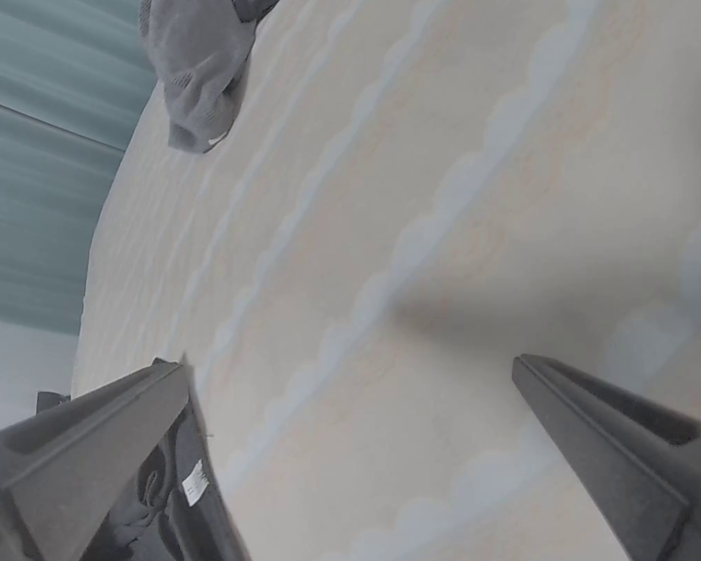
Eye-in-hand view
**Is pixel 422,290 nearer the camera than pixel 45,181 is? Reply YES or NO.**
YES

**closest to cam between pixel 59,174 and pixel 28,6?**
Pixel 28,6

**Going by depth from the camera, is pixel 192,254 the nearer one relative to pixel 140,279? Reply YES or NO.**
YES

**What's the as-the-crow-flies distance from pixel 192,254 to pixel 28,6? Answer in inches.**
58.5 inches

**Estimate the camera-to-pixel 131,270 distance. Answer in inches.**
20.2 inches

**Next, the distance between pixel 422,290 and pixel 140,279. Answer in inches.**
17.6 inches

